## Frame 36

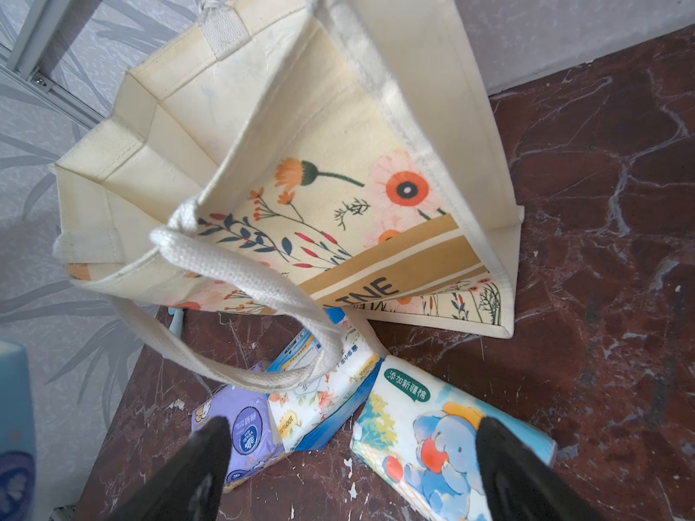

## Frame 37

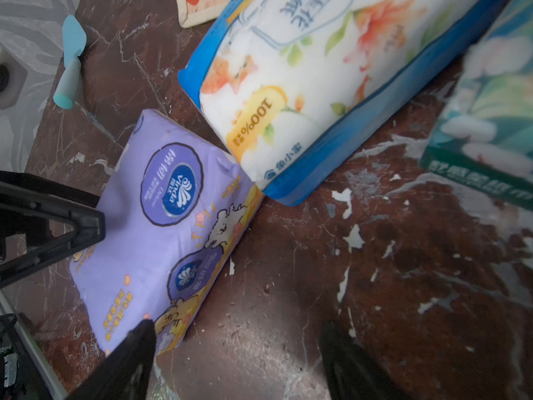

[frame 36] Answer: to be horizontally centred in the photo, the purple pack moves right.
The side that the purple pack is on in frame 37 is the left.
